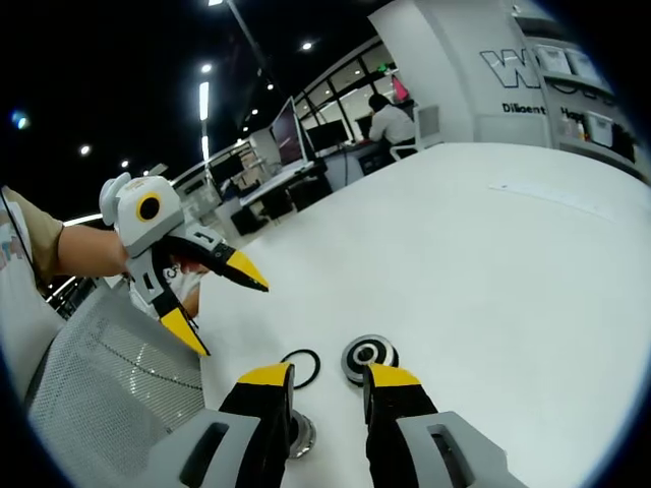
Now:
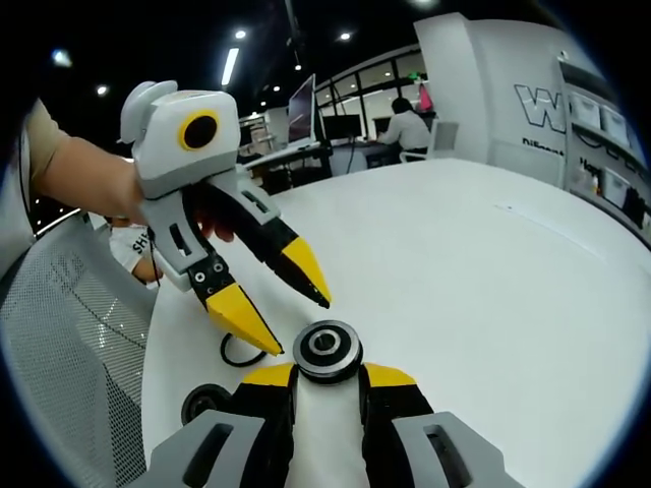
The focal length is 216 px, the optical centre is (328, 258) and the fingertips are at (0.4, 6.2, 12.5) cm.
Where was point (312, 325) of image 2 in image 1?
[354, 341]
